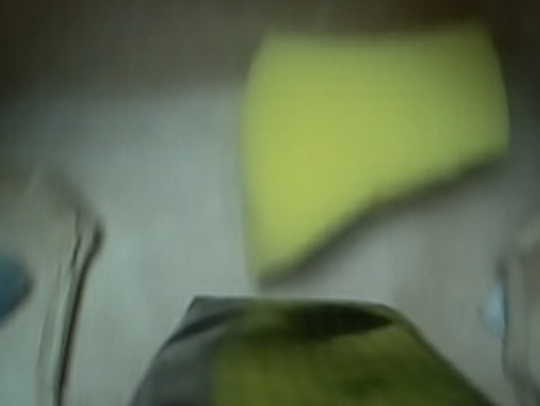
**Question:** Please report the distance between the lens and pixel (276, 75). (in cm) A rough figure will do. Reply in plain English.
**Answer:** It's about 13 cm away.

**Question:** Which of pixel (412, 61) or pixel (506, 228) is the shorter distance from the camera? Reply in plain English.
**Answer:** Pretty sure it's pixel (412, 61).

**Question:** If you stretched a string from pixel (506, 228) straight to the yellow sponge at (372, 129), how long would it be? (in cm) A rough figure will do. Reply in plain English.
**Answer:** roughly 5 cm

